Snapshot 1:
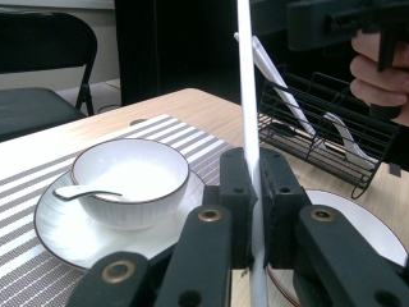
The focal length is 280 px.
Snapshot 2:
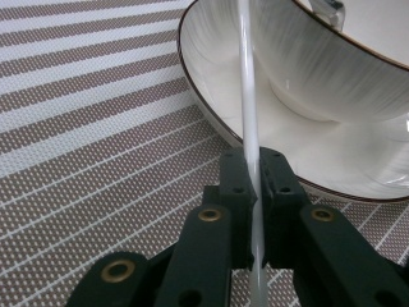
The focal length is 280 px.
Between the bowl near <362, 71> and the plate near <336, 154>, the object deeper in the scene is the plate.
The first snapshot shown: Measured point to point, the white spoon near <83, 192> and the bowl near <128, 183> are 9 cm apart.
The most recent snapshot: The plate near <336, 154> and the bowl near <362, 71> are 7 cm apart.
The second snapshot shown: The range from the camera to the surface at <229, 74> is 19 cm.
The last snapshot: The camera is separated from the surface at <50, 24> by 18 cm.
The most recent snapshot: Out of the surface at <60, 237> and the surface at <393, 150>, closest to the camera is the surface at <60, 237>.
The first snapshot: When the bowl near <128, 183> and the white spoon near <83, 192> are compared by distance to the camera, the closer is the white spoon.
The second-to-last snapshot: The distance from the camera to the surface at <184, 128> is 54 cm.
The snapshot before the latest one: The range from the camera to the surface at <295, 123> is 50 cm.
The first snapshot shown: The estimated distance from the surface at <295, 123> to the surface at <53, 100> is 95 cm.
